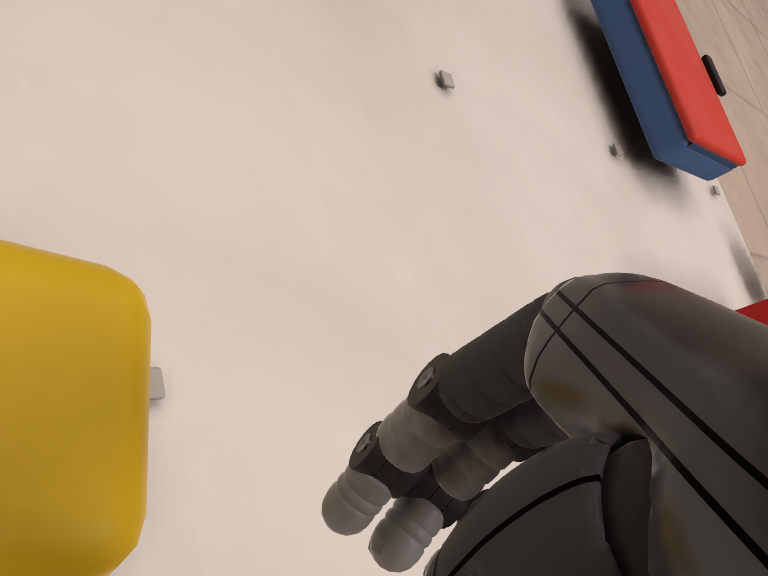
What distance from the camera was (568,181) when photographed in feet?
1.98

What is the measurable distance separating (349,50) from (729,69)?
117.1 centimetres

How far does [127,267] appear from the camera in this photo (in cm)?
28.2

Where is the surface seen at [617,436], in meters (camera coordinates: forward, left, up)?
(0.081, -0.026, -0.016)

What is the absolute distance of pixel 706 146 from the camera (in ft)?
2.28

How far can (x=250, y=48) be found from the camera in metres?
0.38

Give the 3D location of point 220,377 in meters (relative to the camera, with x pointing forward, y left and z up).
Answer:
(0.292, 0.065, -0.036)

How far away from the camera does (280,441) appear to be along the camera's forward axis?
0.30 m

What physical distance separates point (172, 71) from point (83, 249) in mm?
110

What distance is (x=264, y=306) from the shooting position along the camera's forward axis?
32.2 cm

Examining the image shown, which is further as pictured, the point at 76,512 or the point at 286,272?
the point at 286,272

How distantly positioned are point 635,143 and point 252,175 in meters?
0.53

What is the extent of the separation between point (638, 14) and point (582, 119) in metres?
0.13

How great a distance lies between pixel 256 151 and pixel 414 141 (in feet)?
0.44

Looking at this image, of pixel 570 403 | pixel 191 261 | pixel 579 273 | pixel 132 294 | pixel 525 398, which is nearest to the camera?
pixel 570 403

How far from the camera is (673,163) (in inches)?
28.11

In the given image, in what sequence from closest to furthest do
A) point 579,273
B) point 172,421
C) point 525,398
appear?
point 525,398 → point 172,421 → point 579,273

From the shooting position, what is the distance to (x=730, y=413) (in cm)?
6.7

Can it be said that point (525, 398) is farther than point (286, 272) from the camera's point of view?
No

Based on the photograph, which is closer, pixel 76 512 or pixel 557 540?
pixel 557 540

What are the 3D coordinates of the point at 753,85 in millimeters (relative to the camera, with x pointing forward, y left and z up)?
(1484, -748, 410)

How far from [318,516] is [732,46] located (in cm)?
151.7

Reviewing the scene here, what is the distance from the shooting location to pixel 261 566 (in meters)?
0.27
